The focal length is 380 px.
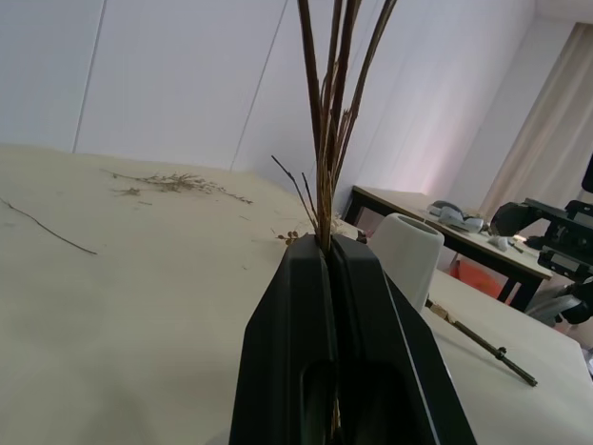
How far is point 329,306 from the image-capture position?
0.065 m

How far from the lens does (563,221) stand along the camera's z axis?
0.868 ft

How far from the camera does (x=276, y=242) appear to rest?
0.540 metres

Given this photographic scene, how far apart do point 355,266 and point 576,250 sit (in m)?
0.266

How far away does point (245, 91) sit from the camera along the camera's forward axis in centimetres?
80.0

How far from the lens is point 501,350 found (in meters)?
0.444

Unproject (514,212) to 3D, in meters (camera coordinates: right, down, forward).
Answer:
(0.160, -0.007, 0.274)

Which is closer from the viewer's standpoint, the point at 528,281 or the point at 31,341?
the point at 31,341

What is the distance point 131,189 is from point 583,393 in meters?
0.638

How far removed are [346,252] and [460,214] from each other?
1.230 m

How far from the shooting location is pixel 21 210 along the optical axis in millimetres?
360

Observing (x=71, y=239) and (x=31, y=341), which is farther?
(x=71, y=239)

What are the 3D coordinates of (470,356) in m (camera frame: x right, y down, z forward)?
(0.199, 0.154, 0.427)

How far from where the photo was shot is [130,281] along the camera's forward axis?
12.54 inches

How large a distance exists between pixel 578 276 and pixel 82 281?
374 mm

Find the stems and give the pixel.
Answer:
(326,136)

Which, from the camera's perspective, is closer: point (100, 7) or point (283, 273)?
point (283, 273)

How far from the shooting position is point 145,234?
410 mm
